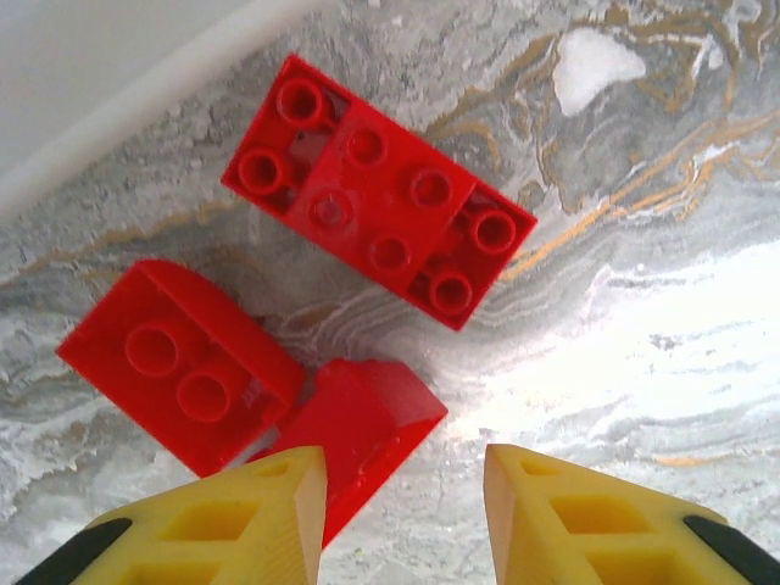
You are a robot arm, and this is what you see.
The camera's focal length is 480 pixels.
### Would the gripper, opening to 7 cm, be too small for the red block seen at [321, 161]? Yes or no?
No

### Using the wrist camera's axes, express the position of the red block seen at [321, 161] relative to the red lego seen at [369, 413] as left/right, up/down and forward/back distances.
1.0 cm to the left, 5.4 cm up, 0.2 cm back

